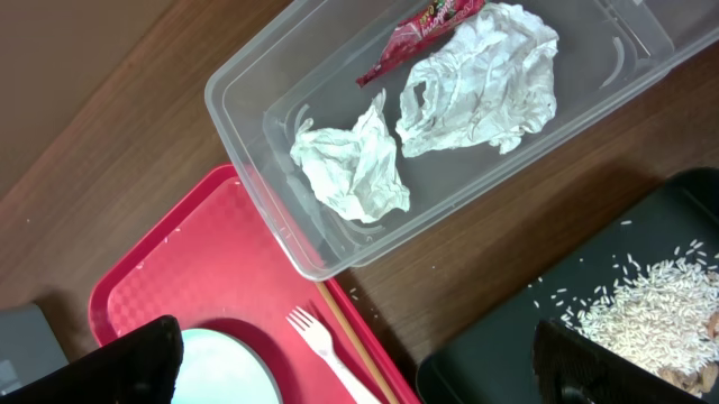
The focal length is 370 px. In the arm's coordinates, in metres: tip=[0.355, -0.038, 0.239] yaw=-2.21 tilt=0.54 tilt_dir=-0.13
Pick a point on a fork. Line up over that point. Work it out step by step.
Fork: at (310, 329)
Going straight down, the gripper lands at: (434, 250)
Gap right in the image ≈ -0.121 m
Gap up in the image ≈ -0.082 m
Image right, in the arm's axes = (cos(yaw), sin(yaw)) = (cos(-2.21), sin(-2.21)) = (-0.597, -0.803)
Image up, in the arm's axes = (-sin(yaw), cos(yaw)) = (0.803, -0.597)
Move = gap right × image right + gap up × image up = -0.121 × (-0.597, -0.803) + (-0.082) × (0.803, -0.597) = (0.006, 0.146) m
Target = tip + move = (0.355, -0.038) + (0.006, 0.146) = (0.361, 0.108) m
Distance to move = √(0.006² + 0.146²) = 0.146 m
Lined up before the move (within 0.02 m)? 0.146 ≥ 0.02, so no
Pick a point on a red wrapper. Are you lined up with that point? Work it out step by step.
Red wrapper: at (396, 52)
Going straight down, the gripper lands at: (434, 250)
Gap right in the image ≈ -0.031 m
Gap up in the image ≈ 0.175 m
Image right, in the arm's axes = (cos(yaw), sin(yaw)) = (cos(-2.21), sin(-2.21)) = (-0.597, -0.803)
Image up, in the arm's axes = (-sin(yaw), cos(yaw)) = (0.803, -0.597)
Move = gap right × image right + gap up × image up = -0.031 × (-0.597, -0.803) + 0.175 × (0.803, -0.597) = (0.159, -0.080) m
Target = tip + move = (0.355, -0.038) + (0.159, -0.080) = (0.514, -0.118) m
Distance to move = √(0.159² + (-0.080)²) = 0.178 m
Lined up (within 0.02 m)? 0.178 ≥ 0.02, so no
